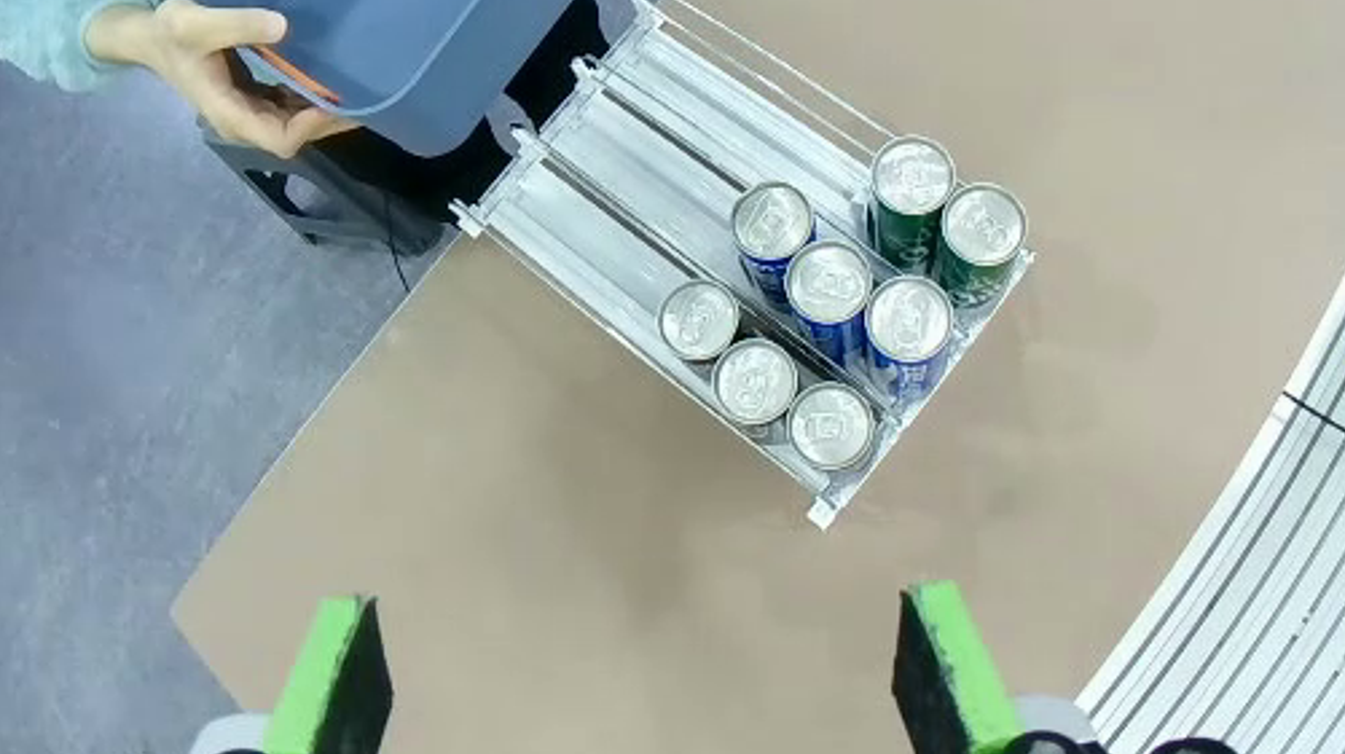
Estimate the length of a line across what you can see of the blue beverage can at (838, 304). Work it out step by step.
Physical span ≈ 4.4 cm
Edge pixels: (790, 304), (865, 304)
Apparent span = 865 − 790 = 75 px
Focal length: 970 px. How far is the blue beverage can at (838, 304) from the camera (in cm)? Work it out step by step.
Depth = focal length × physical span ÷ apparent span = 970 × 4.4 ÷ 75 = 56.9 cm
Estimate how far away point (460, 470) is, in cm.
73.5
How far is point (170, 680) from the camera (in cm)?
167.3
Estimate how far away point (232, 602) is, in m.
0.750
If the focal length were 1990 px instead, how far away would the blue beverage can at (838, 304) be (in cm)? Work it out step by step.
Depth = focal length × physical span ÷ apparent span = 1990 × 4.4 ÷ 75 = 116.7 cm
